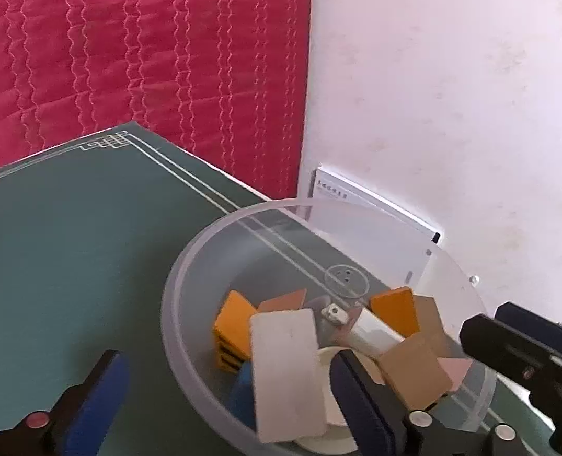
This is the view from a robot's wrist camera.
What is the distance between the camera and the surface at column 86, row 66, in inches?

16.5 inches

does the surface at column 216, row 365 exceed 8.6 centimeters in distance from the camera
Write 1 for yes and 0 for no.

1

